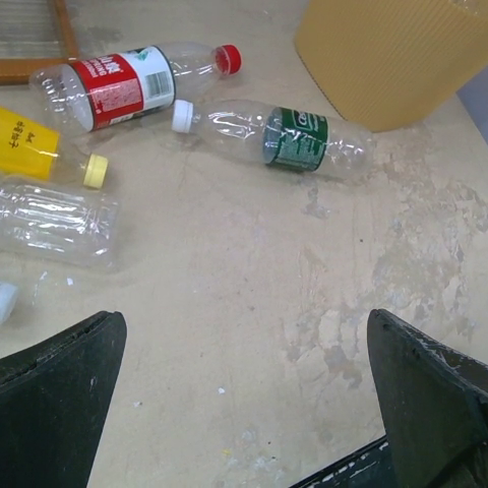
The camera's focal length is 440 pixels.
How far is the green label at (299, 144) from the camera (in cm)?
47.7
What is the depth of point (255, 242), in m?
0.463
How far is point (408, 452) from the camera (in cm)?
10.8
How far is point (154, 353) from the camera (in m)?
0.383
